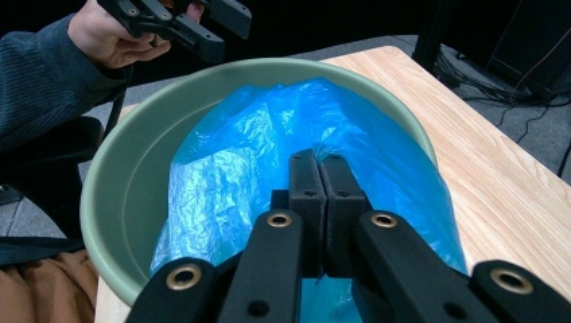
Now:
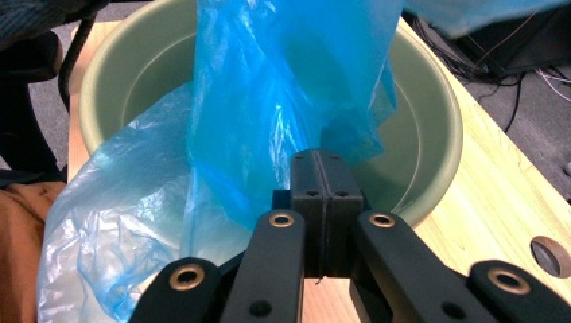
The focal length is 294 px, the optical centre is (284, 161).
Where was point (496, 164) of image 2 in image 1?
[535, 200]
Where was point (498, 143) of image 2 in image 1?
[536, 176]
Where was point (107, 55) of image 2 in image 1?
[110, 146]
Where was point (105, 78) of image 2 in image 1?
[108, 165]
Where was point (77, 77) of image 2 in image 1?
hidden
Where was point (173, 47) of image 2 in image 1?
[175, 127]
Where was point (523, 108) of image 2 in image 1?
out of view
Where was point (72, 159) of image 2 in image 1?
hidden
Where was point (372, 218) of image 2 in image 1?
on the gripper
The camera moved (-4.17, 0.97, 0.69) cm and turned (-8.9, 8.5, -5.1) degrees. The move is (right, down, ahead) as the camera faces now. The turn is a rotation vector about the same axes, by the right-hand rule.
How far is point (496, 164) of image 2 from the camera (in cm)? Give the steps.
Same point in image 1: (535, 200)
Lens distortion: small
Without the rotation = (535, 200) rotated by (8.9, -8.5, 5.1) degrees = (463, 170)
Parallax in x = 463 − 496 = -33 px
Pixels from centre = 463 − 284 = 179 px
Depth = (focal length × move right − pixels from centre × move ahead) / parallax = (294 × (-4.17) − 179 × 0.69) / (-33) = (-1225.98 − 123.51) / (-33) = -1349.49 / (-33) = 40.9 cm
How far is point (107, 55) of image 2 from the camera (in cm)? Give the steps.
Same point in image 1: (110, 146)
Lens distortion: small
Without the rotation = (110, 146) rotated by (8.9, -8.5, 5.1) degrees = (44, 75)
Parallax in x = 44 − 107 = -63 px
Pixels from centre = 44 − 284 = -240 px
Depth = (focal length × move right − pixels from centre × move ahead) / parallax = (294 × (-4.17) − (-240) × 0.69) / (-63) = (-1225.98 − (-165.6)) / (-63) = -1060.38 / (-63) = 16.8 cm
